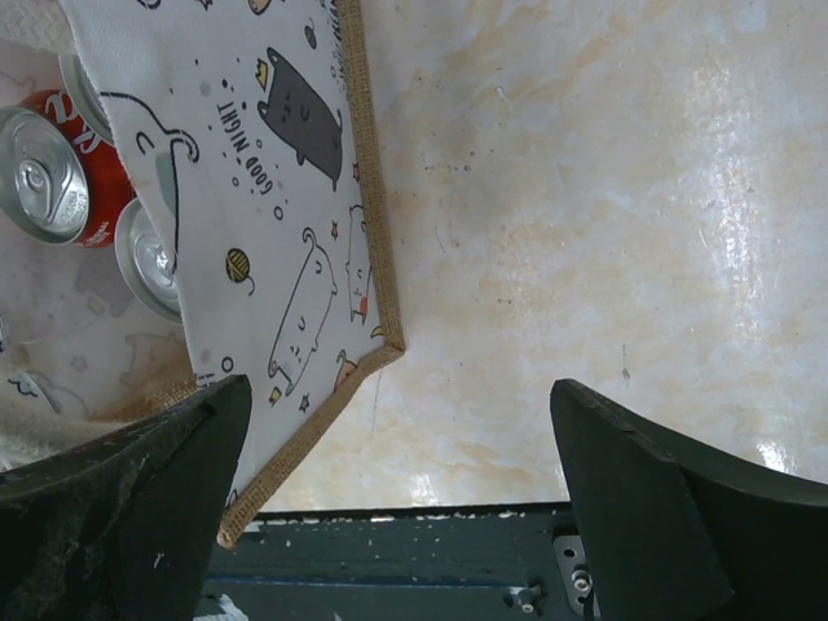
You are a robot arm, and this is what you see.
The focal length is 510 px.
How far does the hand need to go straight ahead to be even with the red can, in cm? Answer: Looks like 8.4 cm.
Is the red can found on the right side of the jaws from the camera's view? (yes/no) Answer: No
